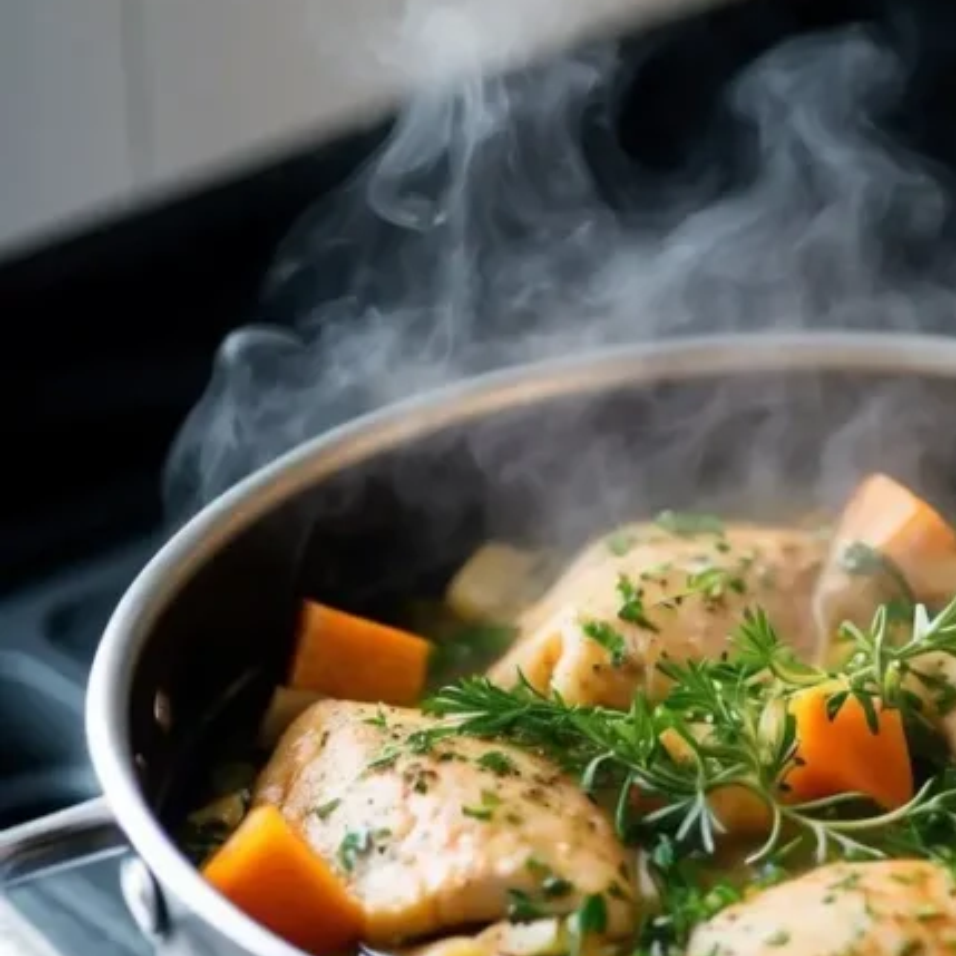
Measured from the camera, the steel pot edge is 85.7 cm away.
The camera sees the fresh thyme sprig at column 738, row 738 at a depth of 81.4 cm.
